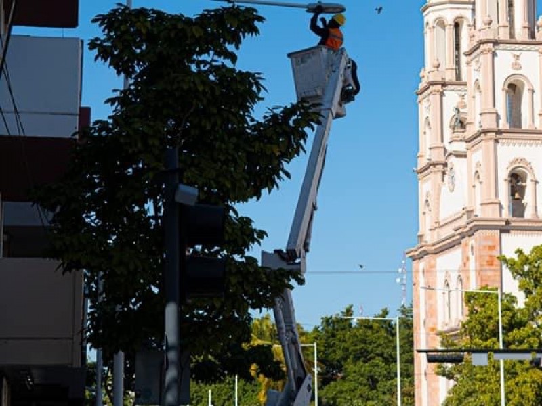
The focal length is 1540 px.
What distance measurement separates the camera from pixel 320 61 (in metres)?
21.4

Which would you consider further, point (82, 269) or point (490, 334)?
point (490, 334)

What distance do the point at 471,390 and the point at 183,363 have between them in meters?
54.2

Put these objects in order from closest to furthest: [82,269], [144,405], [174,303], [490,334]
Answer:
[174,303]
[144,405]
[82,269]
[490,334]

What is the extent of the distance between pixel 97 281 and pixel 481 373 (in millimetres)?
48118

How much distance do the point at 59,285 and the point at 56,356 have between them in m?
1.07

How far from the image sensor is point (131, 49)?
19.8 meters

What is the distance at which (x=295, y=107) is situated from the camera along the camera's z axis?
19922 mm

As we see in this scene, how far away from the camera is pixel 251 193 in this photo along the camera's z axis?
19.4m

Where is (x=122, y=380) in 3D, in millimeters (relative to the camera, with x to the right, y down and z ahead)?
(-3124, 3736, 32312)

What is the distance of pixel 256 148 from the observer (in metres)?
19.5

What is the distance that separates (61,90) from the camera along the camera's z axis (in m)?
22.7

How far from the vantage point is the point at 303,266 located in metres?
20.1

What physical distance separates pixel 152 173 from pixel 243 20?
2.51 metres

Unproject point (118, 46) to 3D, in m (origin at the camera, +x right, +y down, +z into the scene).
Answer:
(-1.96, -2.01, 19.70)

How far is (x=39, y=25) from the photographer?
26203 mm

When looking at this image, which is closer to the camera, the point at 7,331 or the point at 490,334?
the point at 7,331

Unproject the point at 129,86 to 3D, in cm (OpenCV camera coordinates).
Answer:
(-189, -155, 2044)

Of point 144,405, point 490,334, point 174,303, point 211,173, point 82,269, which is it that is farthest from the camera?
point 490,334

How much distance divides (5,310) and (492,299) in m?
47.8

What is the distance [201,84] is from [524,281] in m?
50.6

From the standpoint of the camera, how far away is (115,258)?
60.6ft

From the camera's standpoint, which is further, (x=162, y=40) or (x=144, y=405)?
(x=162, y=40)
